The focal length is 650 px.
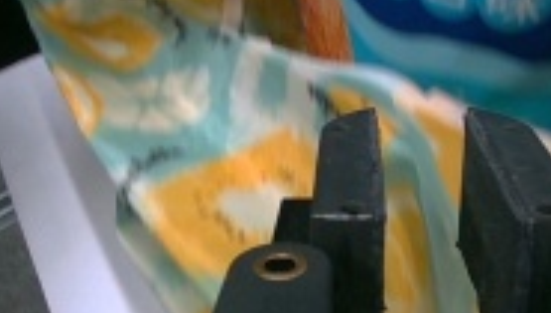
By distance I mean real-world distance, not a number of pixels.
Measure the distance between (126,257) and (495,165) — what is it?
0.173 meters

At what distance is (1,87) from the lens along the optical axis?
1.045ft

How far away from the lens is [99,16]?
251mm

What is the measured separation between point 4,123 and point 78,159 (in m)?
0.050

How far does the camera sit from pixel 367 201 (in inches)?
3.12

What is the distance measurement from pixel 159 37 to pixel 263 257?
0.178 m

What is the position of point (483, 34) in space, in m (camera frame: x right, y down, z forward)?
(0.048, -0.028, 0.142)

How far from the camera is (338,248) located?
0.251 feet

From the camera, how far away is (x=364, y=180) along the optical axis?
8.4 cm

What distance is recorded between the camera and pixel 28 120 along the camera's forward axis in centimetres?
29.7

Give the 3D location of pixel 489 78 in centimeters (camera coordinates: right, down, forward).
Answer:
(5.1, -1.8, 14.7)

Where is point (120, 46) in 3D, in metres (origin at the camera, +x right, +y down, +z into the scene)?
(-0.055, -0.040, 0.243)

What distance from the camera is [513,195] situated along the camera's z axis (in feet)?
0.255

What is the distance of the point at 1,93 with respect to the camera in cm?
31.5

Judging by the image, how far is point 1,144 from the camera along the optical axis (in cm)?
29.1
